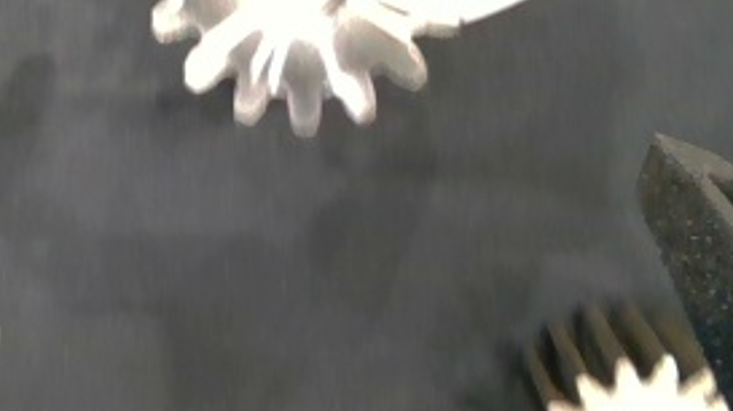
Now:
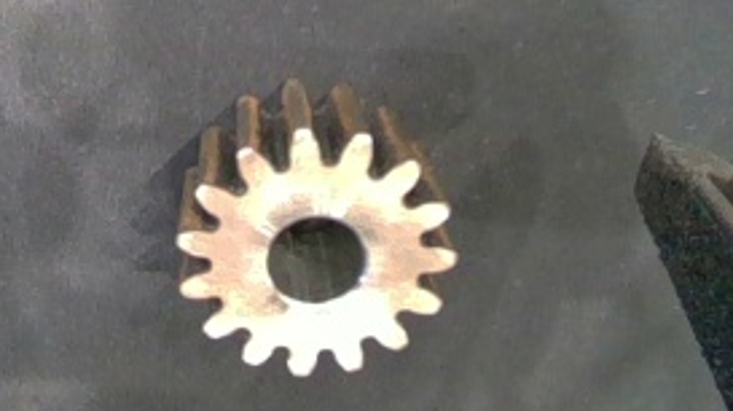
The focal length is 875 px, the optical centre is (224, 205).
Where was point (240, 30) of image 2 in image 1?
[605, 260]
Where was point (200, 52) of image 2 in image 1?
[570, 267]
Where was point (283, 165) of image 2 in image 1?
[641, 379]
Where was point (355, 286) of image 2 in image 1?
out of view
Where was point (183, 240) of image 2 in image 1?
out of view
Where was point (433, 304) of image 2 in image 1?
out of view
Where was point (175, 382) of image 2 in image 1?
out of view
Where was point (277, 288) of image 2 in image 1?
out of view
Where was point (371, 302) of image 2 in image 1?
out of view
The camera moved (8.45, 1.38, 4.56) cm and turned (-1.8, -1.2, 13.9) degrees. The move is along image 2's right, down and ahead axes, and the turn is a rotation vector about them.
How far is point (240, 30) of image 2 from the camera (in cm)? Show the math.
In image 1: (605, 260)
Lens distortion: small
Without the rotation = (605, 260) rotated by (1.8, 1.2, -13.9) degrees = (626, 137)
Disparity in x = 626 - 240 = 386 px
Pixels from centre = 626 - 224 = 402 px
Depth = (focal length · move right - pixels from centre · move ahead) / disparity = (875 · 8.45 - 402 · 4.56) / 386 = (7393.75 - 1833.12) / 386 = 5560.63 / 386 = 14.4 cm
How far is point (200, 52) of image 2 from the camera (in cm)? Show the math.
In image 1: (570, 267)
Lens distortion: small
Without the rotation = (570, 267) rotated by (1.8, 1.2, -13.9) degrees = (593, 152)
Disparity in x = 593 - 200 = 393 px
Pixels from centre = 593 - 224 = 369 px
Depth = (focal length · move right - pixels from centre · move ahead) / disparity = (875 · 8.45 - 369 · 4.56) / 393 = (7393.75 - 1682.64) / 393 = 5711.11 / 393 = 14.5 cm
